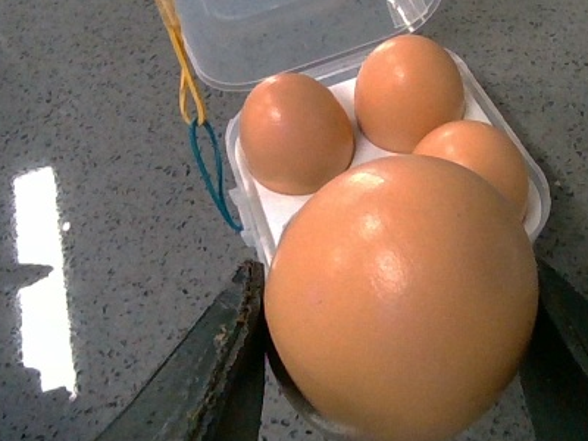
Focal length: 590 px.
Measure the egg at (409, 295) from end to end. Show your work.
Actual size ≈ 4.2 cm
Edges: (293, 385), (515, 214)
Size in pixels = √((515 - 293)² + (385 - 214)²) = 280 px
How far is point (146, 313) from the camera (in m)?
0.225
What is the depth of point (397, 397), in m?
0.077
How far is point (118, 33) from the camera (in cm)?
33.7
